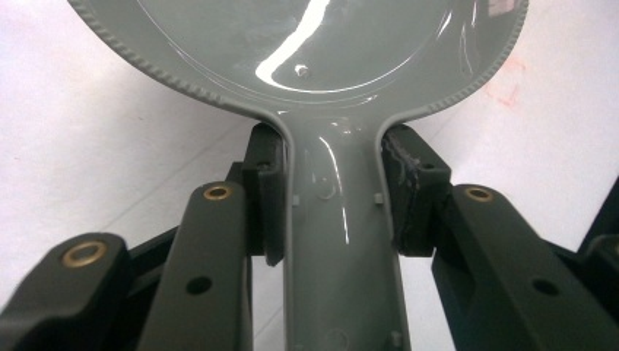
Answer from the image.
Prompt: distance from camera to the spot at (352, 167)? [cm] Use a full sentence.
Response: The distance between the lens and the spot at (352, 167) is 9.1 centimeters.

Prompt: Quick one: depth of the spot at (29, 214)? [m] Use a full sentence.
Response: The camera is separated from the spot at (29, 214) by 0.160 meters.

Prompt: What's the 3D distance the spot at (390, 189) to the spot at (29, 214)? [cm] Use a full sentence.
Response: The spot at (29, 214) lies at a distance from the spot at (390, 189) of about 18.0 centimeters.

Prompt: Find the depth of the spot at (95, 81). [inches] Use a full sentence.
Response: The spot at (95, 81) appears at a camera distance of 7.6 inches.

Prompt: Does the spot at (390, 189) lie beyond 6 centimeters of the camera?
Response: Yes.

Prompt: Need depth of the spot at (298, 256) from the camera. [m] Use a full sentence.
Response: The z-distance from the camera to the spot at (298, 256) is 0.082 meters.

